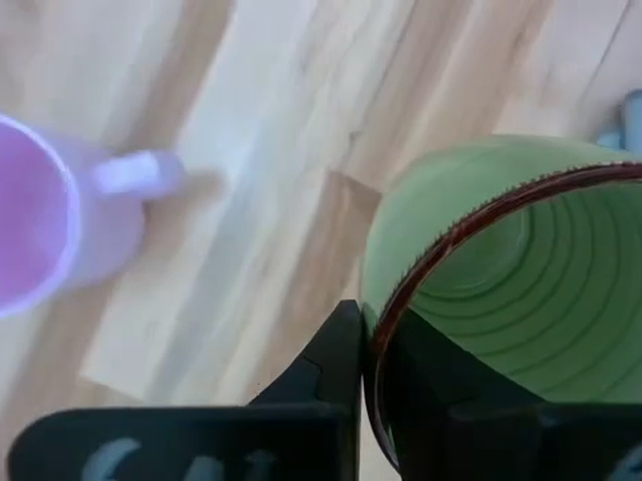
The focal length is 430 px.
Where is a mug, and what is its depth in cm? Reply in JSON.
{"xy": [19, 199], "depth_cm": 23.7}
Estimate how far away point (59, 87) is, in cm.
26.0
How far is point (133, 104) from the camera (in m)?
0.26
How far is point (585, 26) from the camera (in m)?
0.27
